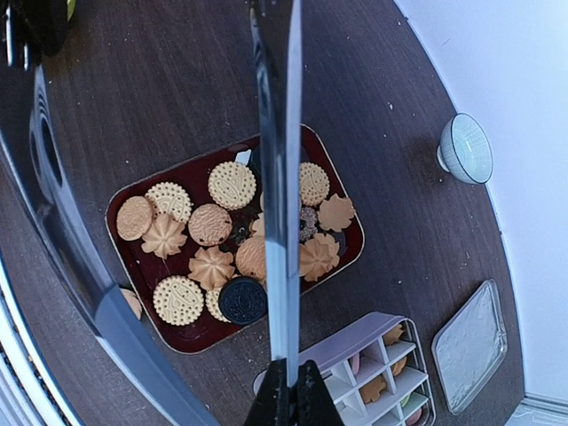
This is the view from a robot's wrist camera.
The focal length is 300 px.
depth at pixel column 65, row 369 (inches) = 8
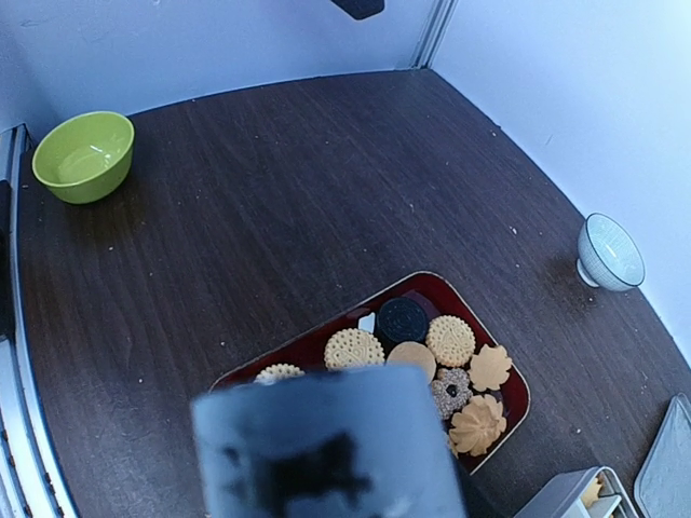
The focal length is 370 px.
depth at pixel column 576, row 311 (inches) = 15
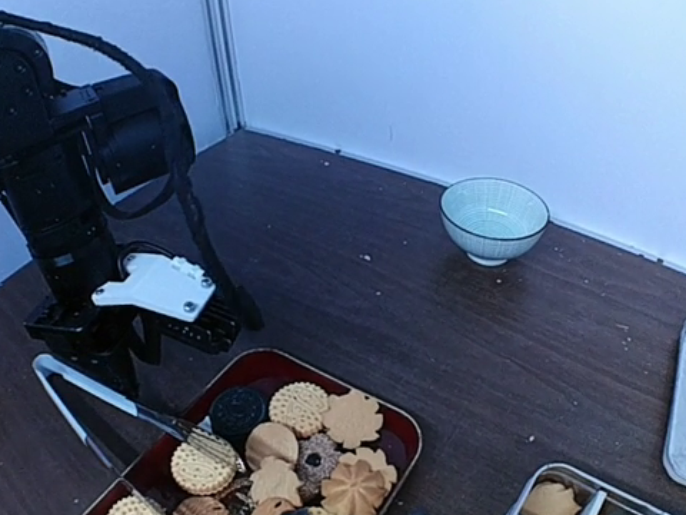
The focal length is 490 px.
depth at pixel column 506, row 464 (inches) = 13
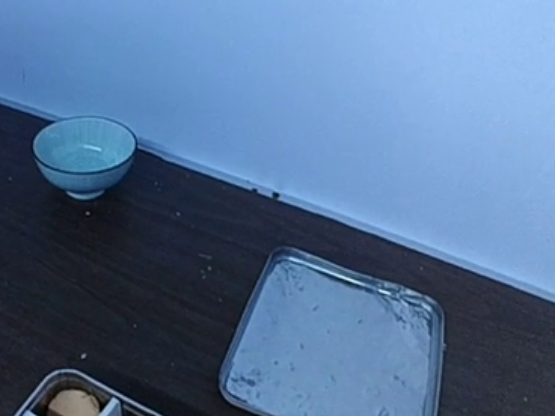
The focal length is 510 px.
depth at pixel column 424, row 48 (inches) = 19
